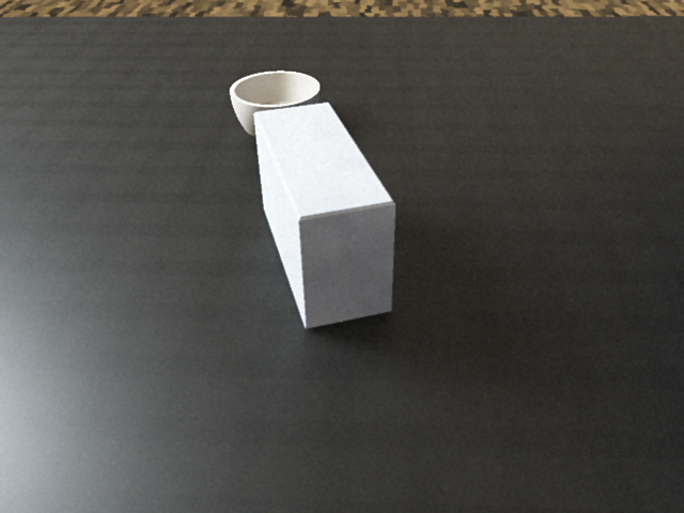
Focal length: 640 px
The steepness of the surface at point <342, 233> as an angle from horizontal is 90°.
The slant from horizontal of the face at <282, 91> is 76°.
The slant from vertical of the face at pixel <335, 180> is 90°.
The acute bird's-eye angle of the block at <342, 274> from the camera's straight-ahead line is 15°.
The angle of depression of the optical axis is 37°.
